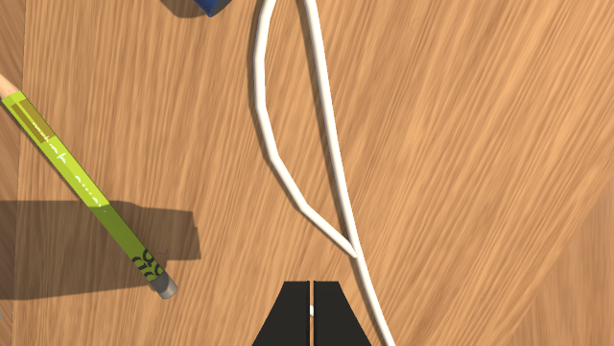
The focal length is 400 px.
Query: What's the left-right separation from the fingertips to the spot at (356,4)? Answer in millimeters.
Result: Measured left/right from the fingertips, the spot at (356,4) sits 16 mm right.
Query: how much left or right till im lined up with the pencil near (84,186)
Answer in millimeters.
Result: Taken left-right from the claw, the pencil near (84,186) is located 94 mm left.
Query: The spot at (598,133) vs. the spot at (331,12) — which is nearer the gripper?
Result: For the spot at (598,133) versus the spot at (331,12), the item nearer the tool tip is the spot at (331,12).
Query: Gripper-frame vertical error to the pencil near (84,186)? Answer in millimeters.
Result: To line the gripper up with the pencil near (84,186) in its own frame, it must move 17 mm up.
